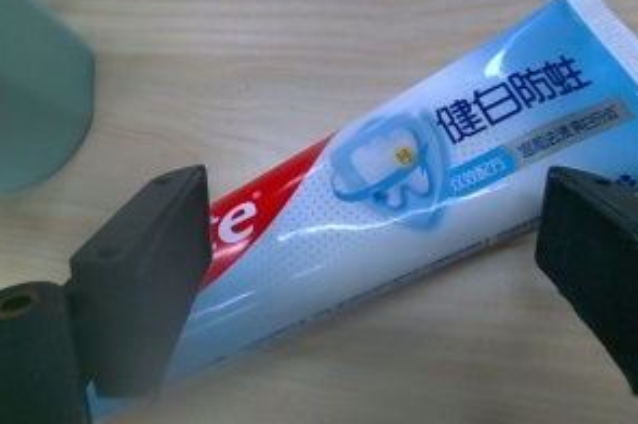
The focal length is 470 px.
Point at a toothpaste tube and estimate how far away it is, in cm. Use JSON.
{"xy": [418, 187], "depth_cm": 11.4}
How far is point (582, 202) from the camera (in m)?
0.080
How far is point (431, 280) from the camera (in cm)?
13.0
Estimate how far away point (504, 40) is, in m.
0.127
